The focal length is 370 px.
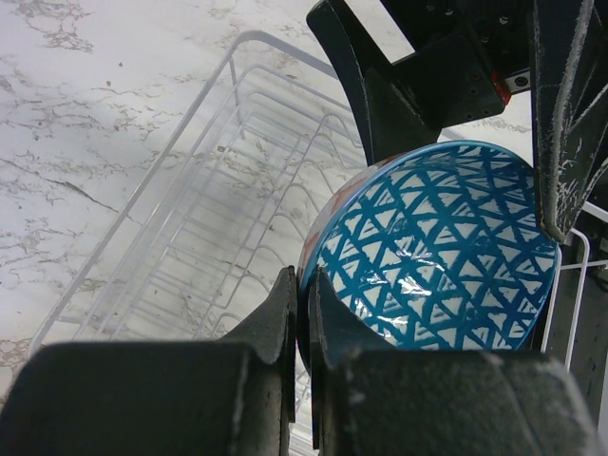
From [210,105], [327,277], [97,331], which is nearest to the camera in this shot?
[327,277]

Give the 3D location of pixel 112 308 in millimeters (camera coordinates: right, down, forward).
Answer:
(-180, 72, 339)

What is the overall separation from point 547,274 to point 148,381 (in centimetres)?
17.5

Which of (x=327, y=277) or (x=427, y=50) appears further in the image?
(x=427, y=50)

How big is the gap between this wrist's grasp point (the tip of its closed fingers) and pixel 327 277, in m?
0.021

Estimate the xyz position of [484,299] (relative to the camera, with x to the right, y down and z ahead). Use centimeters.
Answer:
(8.5, 3.4, 18.0)

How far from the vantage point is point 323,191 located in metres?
0.417

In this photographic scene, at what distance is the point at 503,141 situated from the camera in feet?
1.608

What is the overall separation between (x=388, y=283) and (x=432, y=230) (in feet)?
0.115

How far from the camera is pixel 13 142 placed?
0.365m

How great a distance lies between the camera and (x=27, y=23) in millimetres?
403

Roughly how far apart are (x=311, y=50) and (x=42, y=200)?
345 millimetres

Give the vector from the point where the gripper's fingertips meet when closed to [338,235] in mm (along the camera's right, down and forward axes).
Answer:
(15, -16, 21)

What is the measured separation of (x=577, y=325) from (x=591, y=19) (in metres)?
0.411

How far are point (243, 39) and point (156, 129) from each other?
0.145 metres

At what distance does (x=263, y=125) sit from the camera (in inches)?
16.71

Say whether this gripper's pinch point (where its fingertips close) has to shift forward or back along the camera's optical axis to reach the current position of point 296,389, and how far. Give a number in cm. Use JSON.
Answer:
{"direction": "back", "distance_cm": 6.3}

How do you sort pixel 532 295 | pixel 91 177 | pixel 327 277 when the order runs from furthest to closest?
pixel 91 177 → pixel 532 295 → pixel 327 277

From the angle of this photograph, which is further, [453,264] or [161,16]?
[161,16]

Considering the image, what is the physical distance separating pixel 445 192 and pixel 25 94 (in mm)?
432

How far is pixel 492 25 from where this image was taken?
0.166 meters

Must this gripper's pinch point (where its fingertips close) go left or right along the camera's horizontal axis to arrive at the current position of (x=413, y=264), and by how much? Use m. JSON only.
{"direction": "right", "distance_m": 0.054}

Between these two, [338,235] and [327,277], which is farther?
[338,235]

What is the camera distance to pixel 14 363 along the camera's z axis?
31.5cm

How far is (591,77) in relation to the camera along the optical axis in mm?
127

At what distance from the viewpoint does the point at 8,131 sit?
0.367 meters

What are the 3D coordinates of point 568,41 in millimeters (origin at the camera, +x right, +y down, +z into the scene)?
(81, -59, 115)
